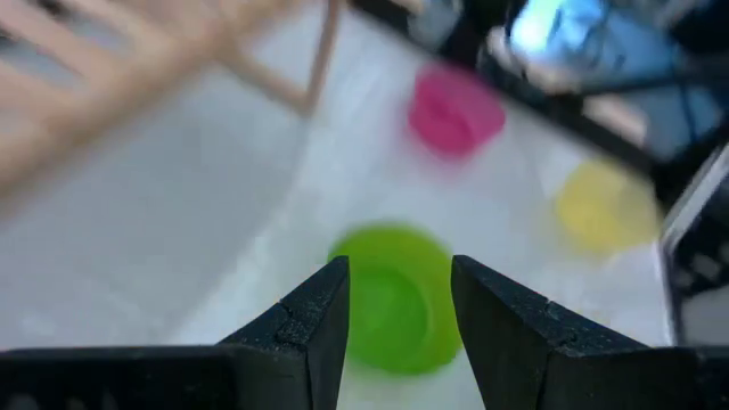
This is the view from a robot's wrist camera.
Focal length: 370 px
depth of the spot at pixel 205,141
Approximately 355 millimetres.
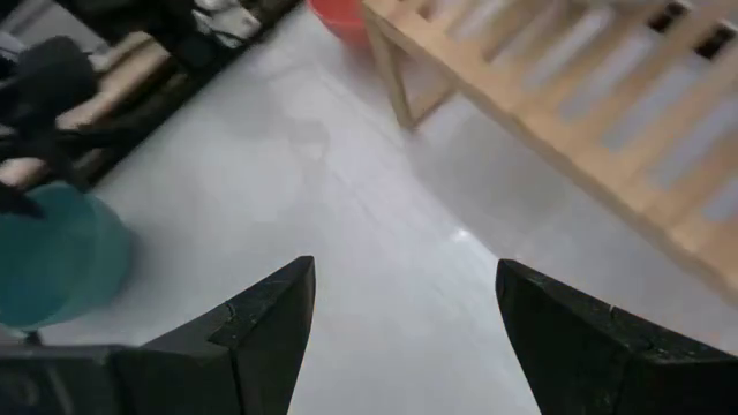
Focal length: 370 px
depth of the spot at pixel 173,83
Approximately 536 millimetres.
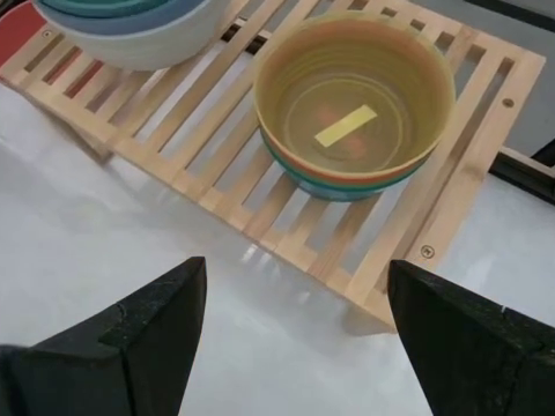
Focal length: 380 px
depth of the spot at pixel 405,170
Approximately 208 millimetres.
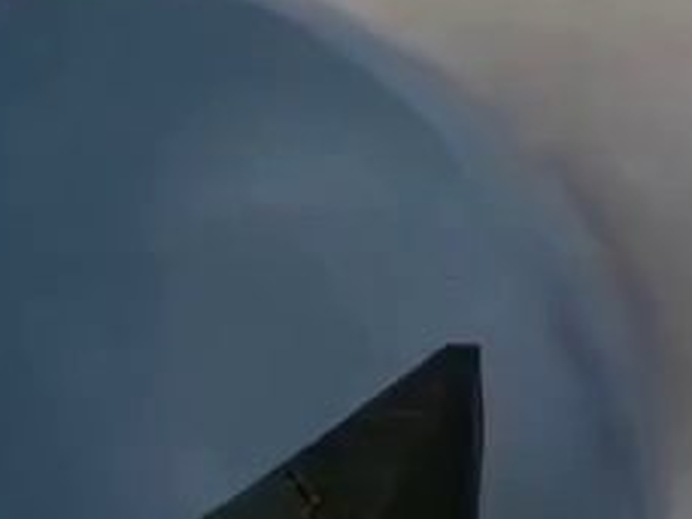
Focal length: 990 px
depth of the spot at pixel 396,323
Approximately 183 millimetres.
